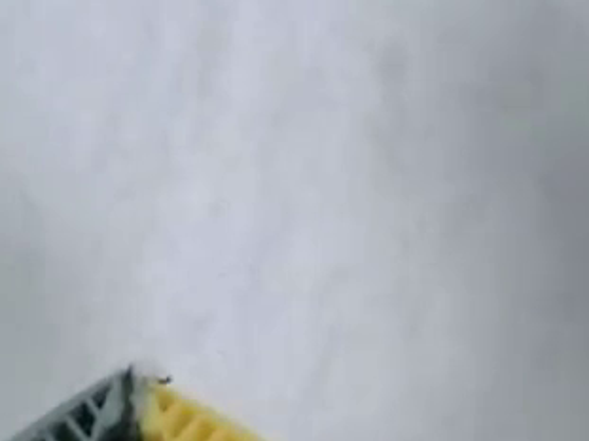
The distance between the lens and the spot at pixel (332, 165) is 19 centimetres.
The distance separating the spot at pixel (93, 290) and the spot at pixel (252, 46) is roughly 7 centimetres.
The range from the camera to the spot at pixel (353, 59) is 20 centimetres.
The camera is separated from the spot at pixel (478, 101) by 19 centimetres.
